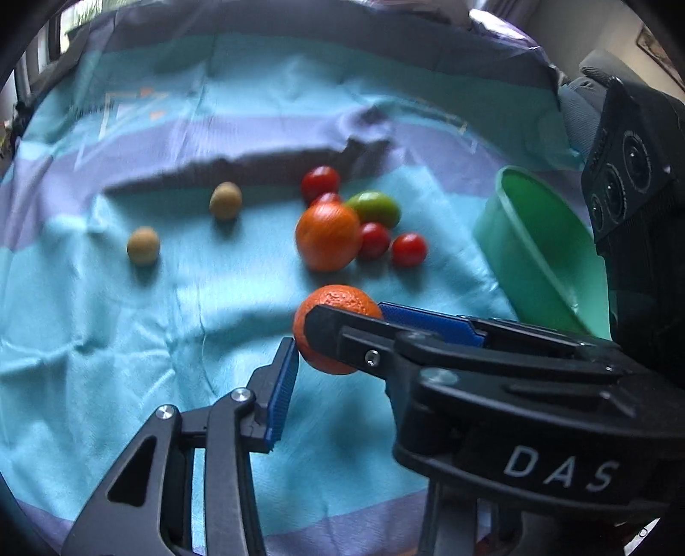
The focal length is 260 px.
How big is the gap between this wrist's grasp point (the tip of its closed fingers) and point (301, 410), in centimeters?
4.4

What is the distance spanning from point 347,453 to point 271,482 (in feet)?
0.147

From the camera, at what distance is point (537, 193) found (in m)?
0.231

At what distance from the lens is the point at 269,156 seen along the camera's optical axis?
19.5 cm

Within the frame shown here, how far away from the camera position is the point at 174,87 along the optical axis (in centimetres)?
26.3

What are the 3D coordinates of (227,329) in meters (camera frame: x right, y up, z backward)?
(-0.067, -0.029, -0.142)

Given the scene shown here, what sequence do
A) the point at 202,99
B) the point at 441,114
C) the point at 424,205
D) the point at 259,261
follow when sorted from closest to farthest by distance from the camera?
the point at 259,261, the point at 424,205, the point at 202,99, the point at 441,114

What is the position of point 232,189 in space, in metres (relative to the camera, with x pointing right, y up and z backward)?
(-0.083, 0.068, -0.177)

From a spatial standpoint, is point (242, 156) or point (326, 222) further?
point (242, 156)

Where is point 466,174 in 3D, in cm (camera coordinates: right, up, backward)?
(17.1, 14.6, -31.3)

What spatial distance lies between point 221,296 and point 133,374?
78 mm

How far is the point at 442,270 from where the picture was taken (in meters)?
0.194

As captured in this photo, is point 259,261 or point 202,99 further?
point 202,99

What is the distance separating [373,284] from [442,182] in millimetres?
178

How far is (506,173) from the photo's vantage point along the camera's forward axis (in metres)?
0.200

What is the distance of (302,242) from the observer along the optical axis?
6.44 inches

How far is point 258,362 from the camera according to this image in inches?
5.50

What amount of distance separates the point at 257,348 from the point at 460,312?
0.145 metres

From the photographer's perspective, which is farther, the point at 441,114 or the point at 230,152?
the point at 441,114

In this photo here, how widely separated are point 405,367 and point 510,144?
0.665 metres

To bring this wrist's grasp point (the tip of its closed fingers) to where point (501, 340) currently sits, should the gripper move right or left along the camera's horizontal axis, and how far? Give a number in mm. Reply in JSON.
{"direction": "right", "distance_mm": 72}

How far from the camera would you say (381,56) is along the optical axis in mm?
395

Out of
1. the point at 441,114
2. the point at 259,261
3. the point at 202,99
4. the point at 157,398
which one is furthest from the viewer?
the point at 441,114

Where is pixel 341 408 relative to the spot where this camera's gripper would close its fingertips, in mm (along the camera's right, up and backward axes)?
(-1, -39, -7)

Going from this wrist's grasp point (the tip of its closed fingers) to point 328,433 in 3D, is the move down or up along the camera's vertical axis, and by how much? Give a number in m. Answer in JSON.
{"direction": "down", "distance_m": 0.050}

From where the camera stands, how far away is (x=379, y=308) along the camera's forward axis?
12.3cm

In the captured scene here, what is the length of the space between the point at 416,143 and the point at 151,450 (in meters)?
0.391
